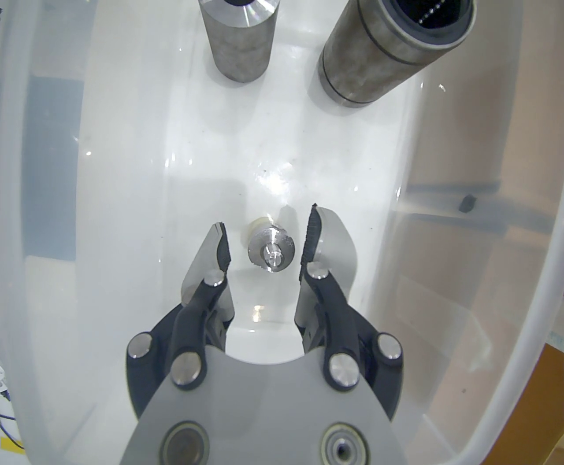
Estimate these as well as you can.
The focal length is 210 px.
the larger bearing sleeve at x=388, y=49 range from camera = 3 inches
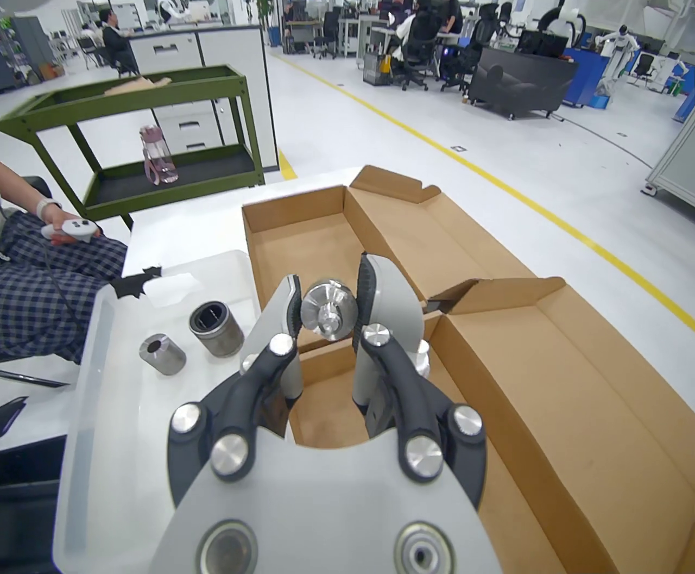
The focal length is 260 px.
the spot at pixel x=510, y=480 range from camera = 10 inches
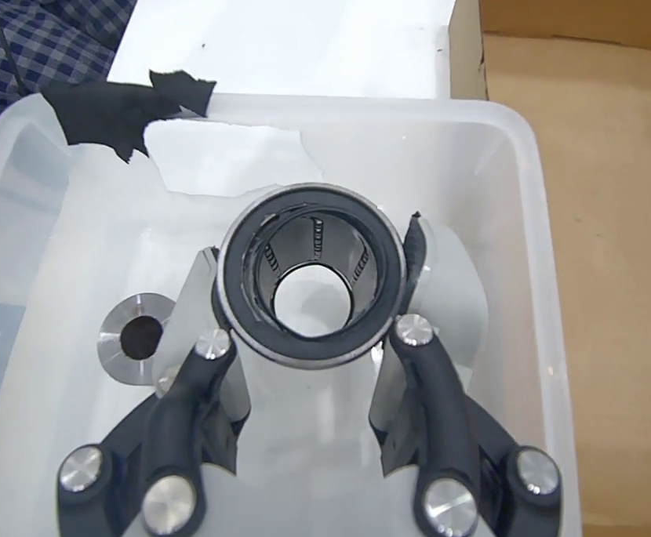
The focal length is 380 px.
the linear bearing at x=238, y=293 range from camera = 4 inches
